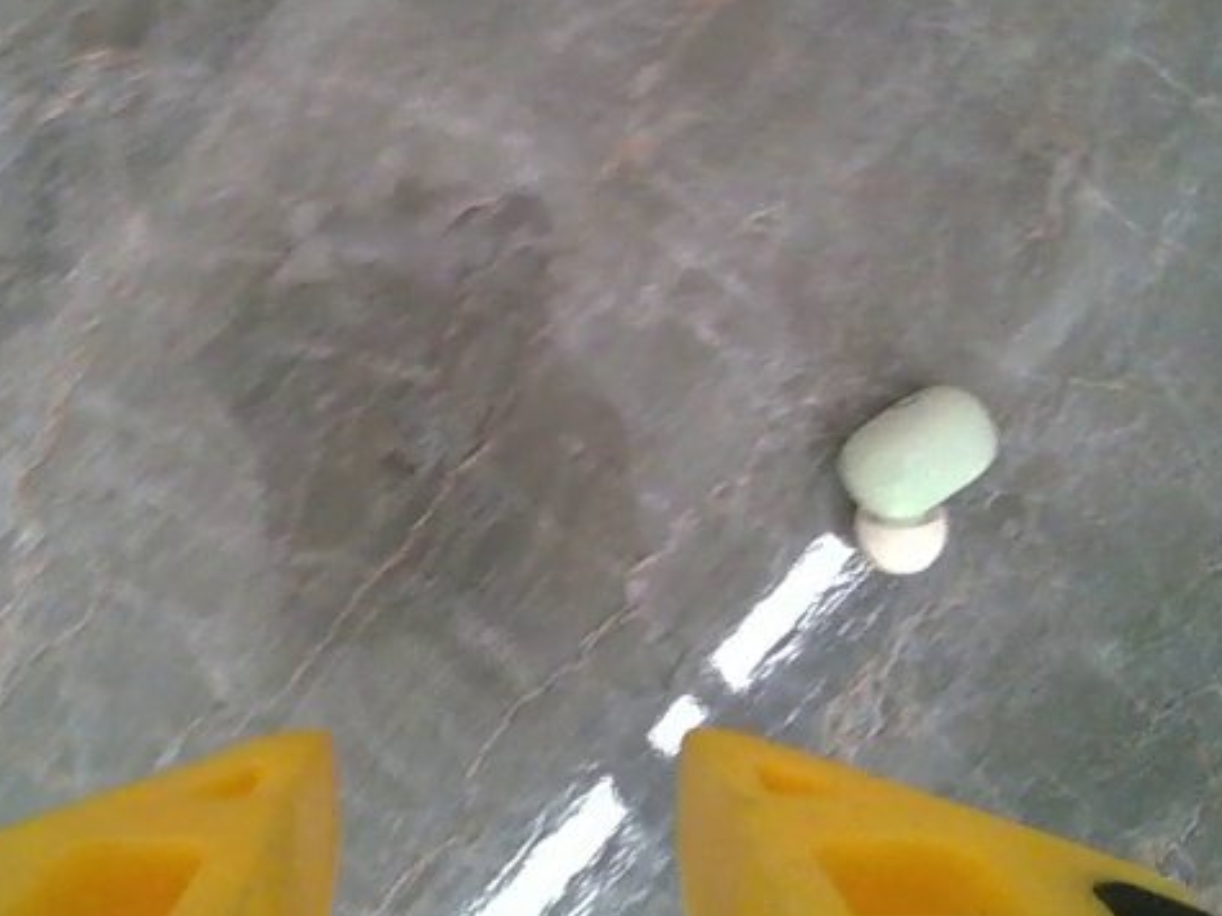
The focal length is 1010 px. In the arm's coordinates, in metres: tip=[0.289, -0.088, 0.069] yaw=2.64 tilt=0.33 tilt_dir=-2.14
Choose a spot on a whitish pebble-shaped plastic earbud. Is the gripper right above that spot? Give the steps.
Whitish pebble-shaped plastic earbud: at (935, 443)
Where the gripper would land: (501, 588)
Error right in the picture ≈ 0.060 m
Error up in the picture ≈ 0.022 m
Picture right, in the arm's axes = (cos(yaw), sin(yaw)) = (cos(2.64), sin(2.64)) = (-0.877, 0.481)
Picture up, in the arm's axes = (-sin(yaw), cos(yaw)) = (-0.481, -0.877)
Move = error right × picture right + error up × picture up = 0.060 × (-0.877, 0.481) + 0.022 × (-0.481, -0.877) = (-0.063, 0.010) m
Target = tip + move = (0.289, -0.088) + (-0.063, 0.010) = (0.226, -0.078) m
Length of the move = √((-0.063)² + 0.010²) = 0.064 m
Lined up (within 0.02 m)? 0.064 ≥ 0.02, so no
